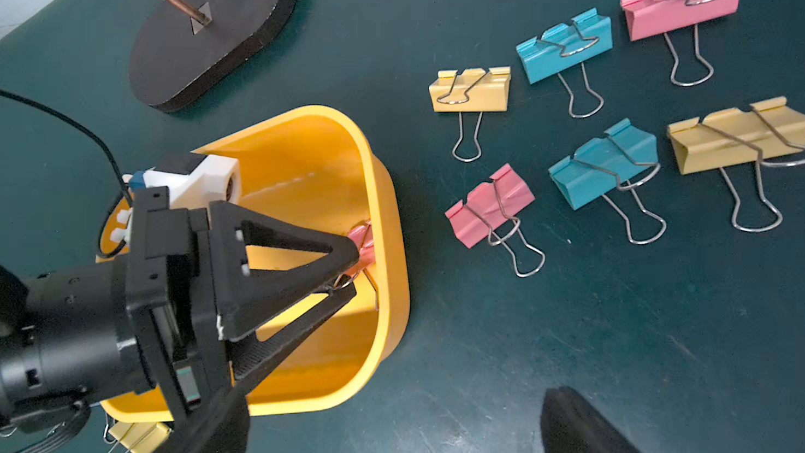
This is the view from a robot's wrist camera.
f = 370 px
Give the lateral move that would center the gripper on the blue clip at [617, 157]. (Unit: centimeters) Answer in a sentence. I need to move sideways to line up with the blue clip at [617, 157], and the move is 13.0 centimeters to the right.
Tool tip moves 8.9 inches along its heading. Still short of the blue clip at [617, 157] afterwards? no
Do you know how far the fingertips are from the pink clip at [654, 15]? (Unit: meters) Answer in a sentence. The gap between the jaw tips and the pink clip at [654, 15] is about 0.255 meters.
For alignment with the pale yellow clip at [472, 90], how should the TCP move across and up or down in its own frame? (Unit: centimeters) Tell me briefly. Move 5.9 centimeters to the right and 3.9 centimeters up.
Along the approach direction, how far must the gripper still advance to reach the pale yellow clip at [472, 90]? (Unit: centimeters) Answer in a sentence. Along the gripper's pointing direction, the pale yellow clip at [472, 90] lies ahead of the fingertips by 19.5 centimeters.
